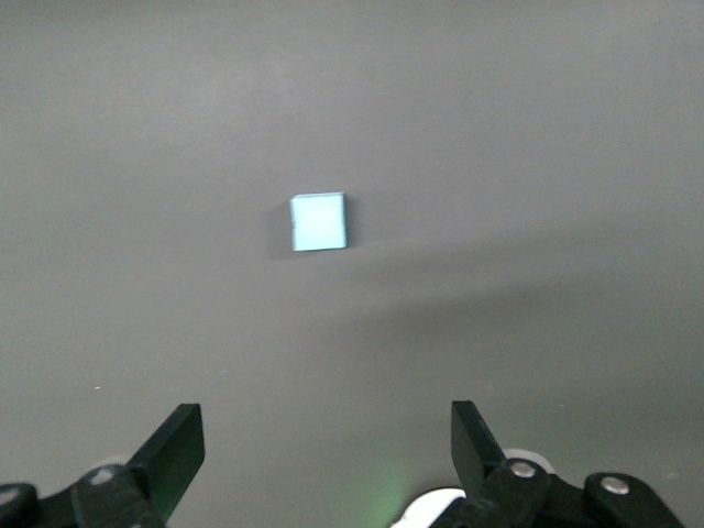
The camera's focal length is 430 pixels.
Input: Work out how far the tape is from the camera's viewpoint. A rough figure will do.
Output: Tape not visible.
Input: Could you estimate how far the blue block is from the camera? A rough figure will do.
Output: Approximately 0.50 meters.
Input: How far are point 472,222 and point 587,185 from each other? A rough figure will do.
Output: Approximately 0.16 meters.
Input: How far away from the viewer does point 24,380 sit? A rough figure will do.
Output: Approximately 0.60 meters.
